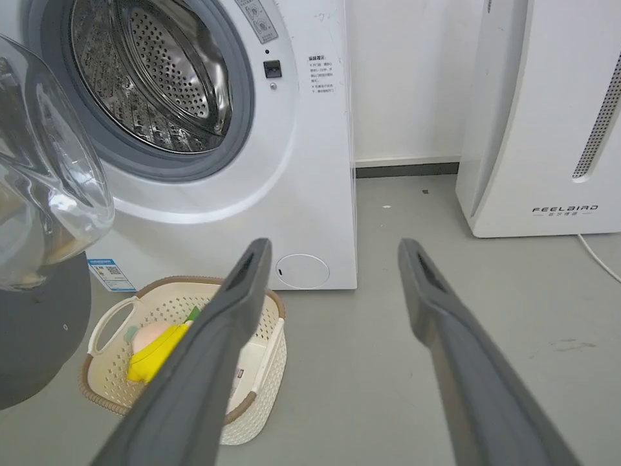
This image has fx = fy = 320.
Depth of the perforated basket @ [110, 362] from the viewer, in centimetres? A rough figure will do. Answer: 54 centimetres.
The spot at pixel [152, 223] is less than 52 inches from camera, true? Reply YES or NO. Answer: YES
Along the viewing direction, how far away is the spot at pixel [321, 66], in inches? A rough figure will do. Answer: 16 inches, roughly.
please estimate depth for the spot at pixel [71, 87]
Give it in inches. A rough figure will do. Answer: Roughly 21 inches.
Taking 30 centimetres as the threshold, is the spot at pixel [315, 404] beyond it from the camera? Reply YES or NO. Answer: YES
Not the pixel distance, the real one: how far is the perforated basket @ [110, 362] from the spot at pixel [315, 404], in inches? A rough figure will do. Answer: roughly 14 inches
